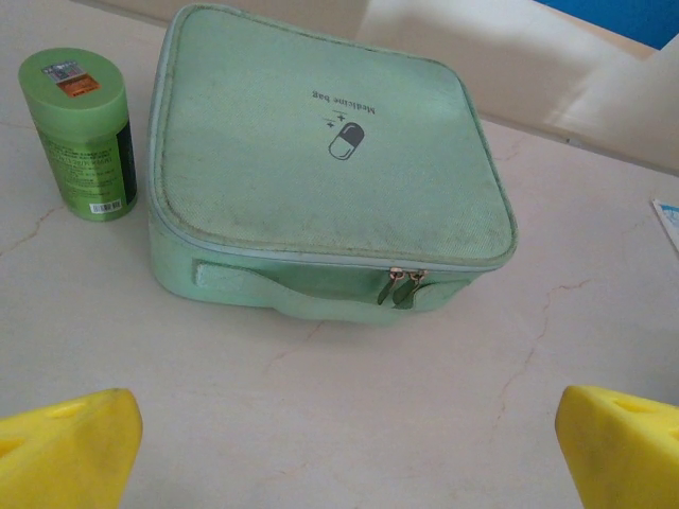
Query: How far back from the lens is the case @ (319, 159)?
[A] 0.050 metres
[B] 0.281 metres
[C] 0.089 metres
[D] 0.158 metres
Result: B
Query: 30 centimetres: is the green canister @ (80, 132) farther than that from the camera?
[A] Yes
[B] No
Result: B
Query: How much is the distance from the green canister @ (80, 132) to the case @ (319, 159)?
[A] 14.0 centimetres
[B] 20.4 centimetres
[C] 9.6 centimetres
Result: A
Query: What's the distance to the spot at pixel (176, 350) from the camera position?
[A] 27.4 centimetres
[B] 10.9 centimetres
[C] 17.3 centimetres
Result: A
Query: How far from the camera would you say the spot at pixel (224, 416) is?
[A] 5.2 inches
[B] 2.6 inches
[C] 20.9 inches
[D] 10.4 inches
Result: D
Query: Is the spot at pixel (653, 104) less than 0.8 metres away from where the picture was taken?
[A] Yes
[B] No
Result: A
